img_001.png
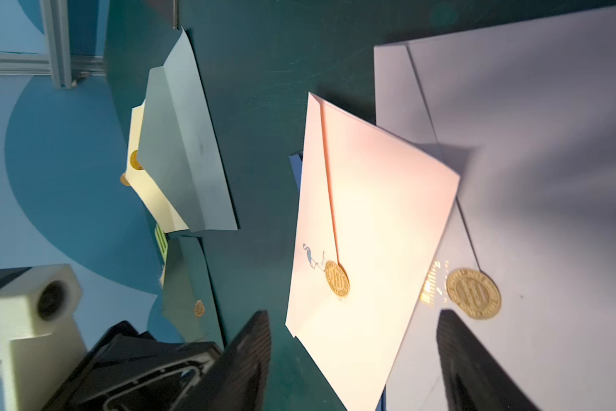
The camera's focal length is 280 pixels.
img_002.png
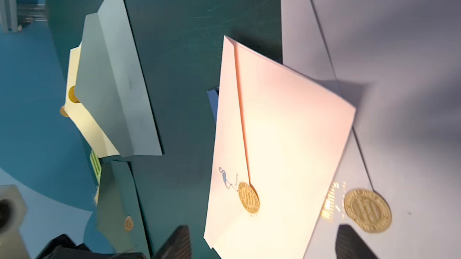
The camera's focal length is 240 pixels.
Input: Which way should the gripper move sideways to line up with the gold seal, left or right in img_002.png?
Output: right
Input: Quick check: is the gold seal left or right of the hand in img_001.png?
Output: right
